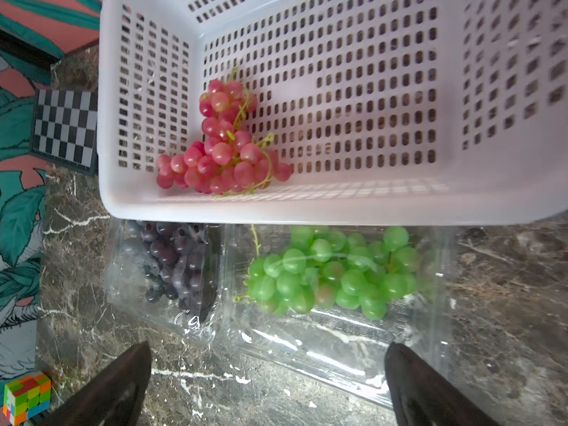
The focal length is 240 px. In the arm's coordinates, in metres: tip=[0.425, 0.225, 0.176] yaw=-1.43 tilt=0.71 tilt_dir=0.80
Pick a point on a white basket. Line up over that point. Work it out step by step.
White basket: pixel (433, 108)
Going straight down, the gripper lands at: (328, 299)
Gap right in the image: about 0.077 m
Gap up in the image: about 0.144 m
Image right, in the arm's axes = (cos(yaw), sin(yaw)) = (cos(-1.43), sin(-1.43)) = (0.140, -0.990)
Image up, in the arm's axes = (-sin(yaw), cos(yaw)) = (0.990, 0.140)
Move = gap right * image right + gap up * image up = 0.077 * (0.140, -0.990) + 0.144 * (0.990, 0.140) = (0.153, -0.056) m
New position = tip + move = (0.425, 0.225) + (0.153, -0.056) = (0.578, 0.169) m
Length of the move = sqrt(0.153^2 + (-0.056)^2) = 0.163 m
Lined up before the move (within 0.02 m)? 0.163 >= 0.02, so no
